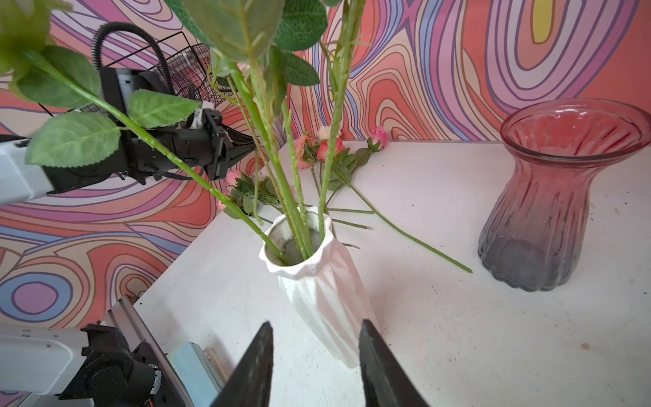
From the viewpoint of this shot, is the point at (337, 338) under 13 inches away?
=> yep
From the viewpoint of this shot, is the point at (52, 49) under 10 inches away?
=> yep
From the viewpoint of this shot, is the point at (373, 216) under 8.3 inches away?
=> nope
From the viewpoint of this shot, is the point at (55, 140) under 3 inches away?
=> nope
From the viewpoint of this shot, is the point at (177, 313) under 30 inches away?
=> yep
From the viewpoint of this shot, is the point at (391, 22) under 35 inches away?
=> yep
